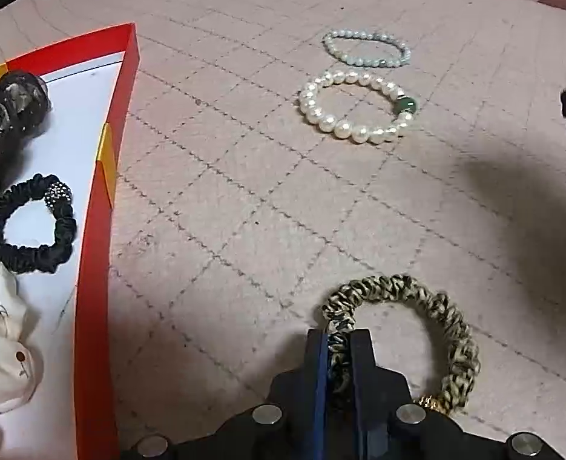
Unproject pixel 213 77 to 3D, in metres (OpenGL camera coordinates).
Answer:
(-0.047, 0.097, -0.224)

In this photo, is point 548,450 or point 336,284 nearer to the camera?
point 548,450

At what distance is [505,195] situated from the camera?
0.555 ft

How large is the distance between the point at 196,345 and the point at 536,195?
185mm

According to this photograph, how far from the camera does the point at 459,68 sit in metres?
0.246

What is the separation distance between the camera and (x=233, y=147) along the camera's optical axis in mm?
185

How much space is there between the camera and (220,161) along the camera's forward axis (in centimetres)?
17.8

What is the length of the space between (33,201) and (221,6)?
250 mm

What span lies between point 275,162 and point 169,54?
14.3 cm

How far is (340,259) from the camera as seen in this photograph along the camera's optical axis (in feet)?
0.481

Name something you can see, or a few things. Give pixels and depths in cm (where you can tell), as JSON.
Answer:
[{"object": "pale green bead bracelet", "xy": [367, 46]}, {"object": "leopard-print hair tie", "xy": [447, 321]}, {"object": "shallow red-rimmed tray", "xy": [89, 274], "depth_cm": 11.7}, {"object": "white pearl bracelet", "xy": [355, 113]}, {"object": "black scrunchie", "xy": [31, 228], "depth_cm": 14.5}, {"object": "pink quilted cushion", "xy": [234, 228], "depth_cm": 15.5}]

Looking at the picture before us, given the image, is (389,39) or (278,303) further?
(389,39)

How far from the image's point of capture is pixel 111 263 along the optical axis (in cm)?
14.4

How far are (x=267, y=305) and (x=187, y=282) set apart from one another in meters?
0.032

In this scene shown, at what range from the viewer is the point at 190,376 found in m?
0.118

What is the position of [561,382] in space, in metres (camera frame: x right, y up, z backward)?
(0.108, -0.060, -0.108)

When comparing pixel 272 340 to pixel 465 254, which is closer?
pixel 272 340

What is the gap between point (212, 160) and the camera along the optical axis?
0.179 m
